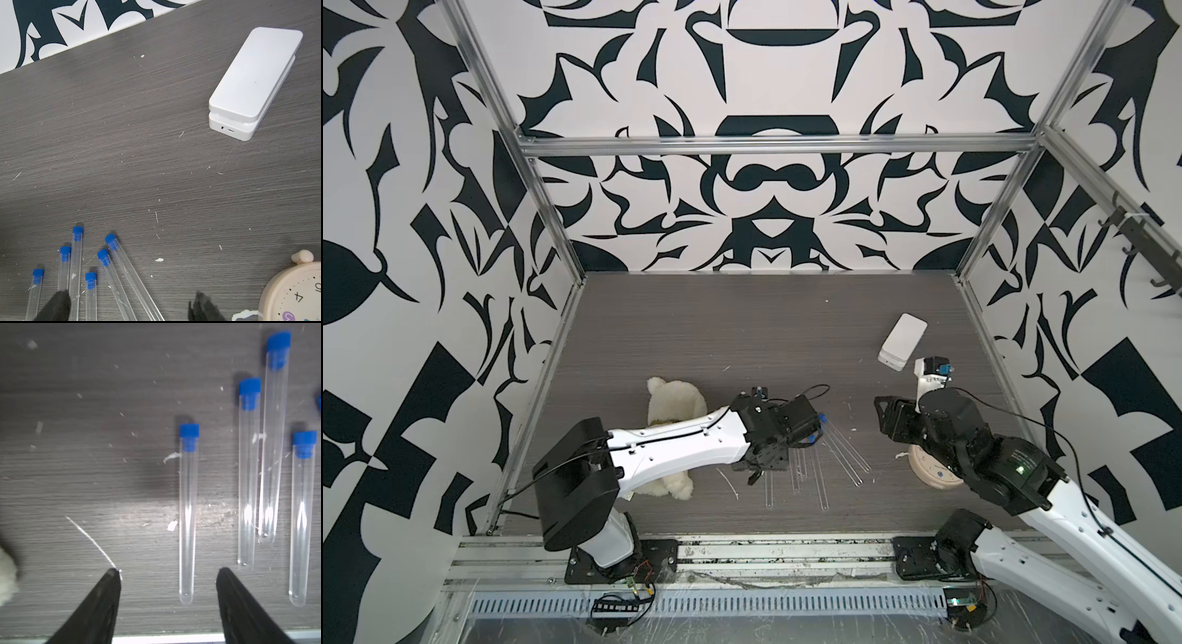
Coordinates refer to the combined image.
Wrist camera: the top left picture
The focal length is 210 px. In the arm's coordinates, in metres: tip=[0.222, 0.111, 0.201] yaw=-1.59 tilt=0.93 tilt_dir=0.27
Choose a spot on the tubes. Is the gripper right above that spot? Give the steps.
Tubes: pixel (91, 317)
Spot straight below the gripper: (191, 289)
Gap right in the picture ≈ -0.138 m
Gap up in the picture ≈ -0.036 m
Picture right, in the arm's axes = (cos(yaw), sin(yaw)) = (cos(-1.59), sin(-1.59)) = (-0.019, -1.000)
Picture up, in the arm's axes = (-sin(yaw), cos(yaw)) = (1.000, -0.019)
Move = gap right * picture right + gap up * picture up = -0.138 * (-0.019, -1.000) + (-0.036) * (1.000, -0.019) = (-0.033, 0.139) m
Target = tip + move = (0.222, 0.111) + (-0.033, 0.139) = (0.189, 0.250) m
Length of the move = sqrt((-0.033)^2 + 0.139^2) = 0.143 m
Lined up (within 0.02 m)? 0.143 >= 0.02, so no
